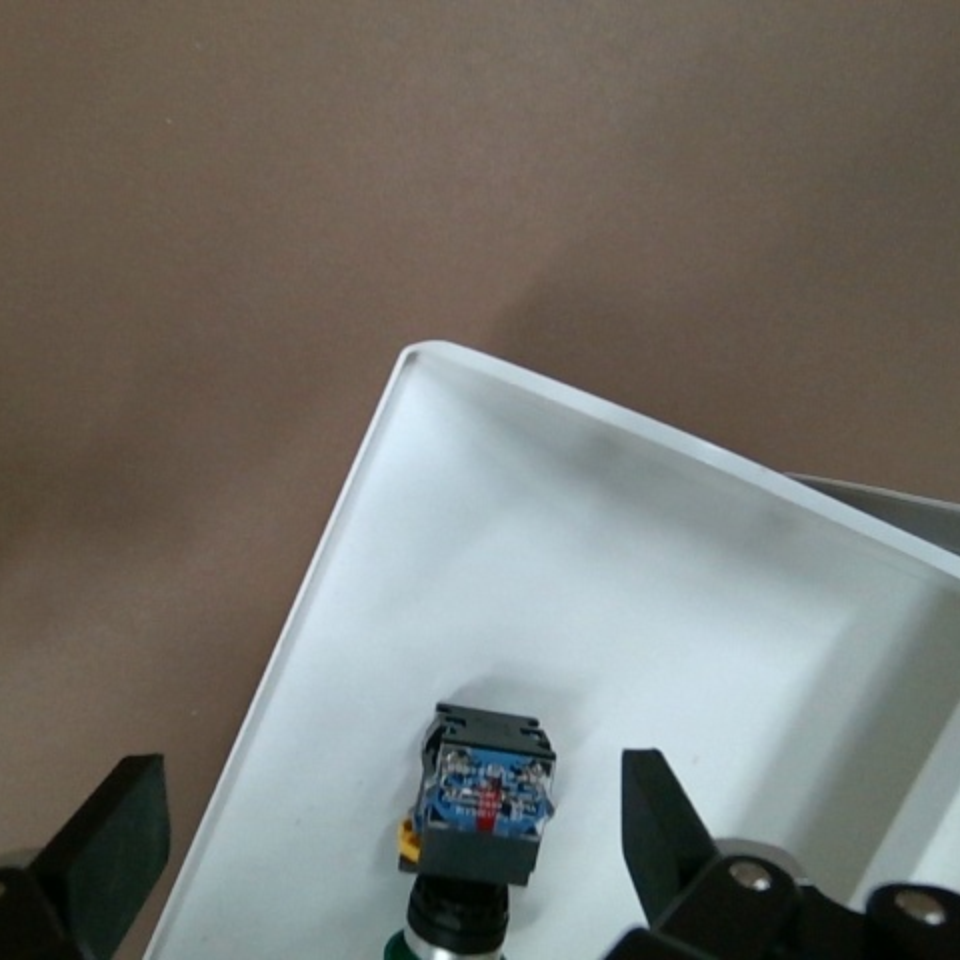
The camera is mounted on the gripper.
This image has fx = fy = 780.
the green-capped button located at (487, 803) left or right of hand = right
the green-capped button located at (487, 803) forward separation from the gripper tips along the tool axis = 5.9 cm
